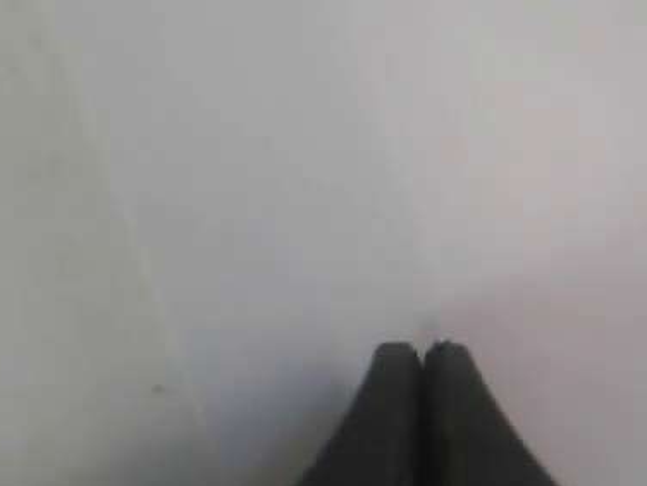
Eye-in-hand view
Looking through the camera, pixel <227, 285> is about 4.8 inches away.
A straight line from the paper at <381, 64> to pixel <98, 255> would be 2.0 inches long.
In camera coordinates, the paper at <381, 64> has a depth of 5.2 inches.
The z-distance from the camera to pixel <577, 140> is 5.9 inches.
The distance separating pixel <486, 16> and pixel <451, 212> is roughly 1.4 inches.
From the viewpoint of this photo, pixel <486, 16> is 5.6 inches away.
Judging by eye, pixel <451, 212> is 5.4 inches from the camera.
The estimated depth of pixel <403, 259> from the camera is 5.2 inches.
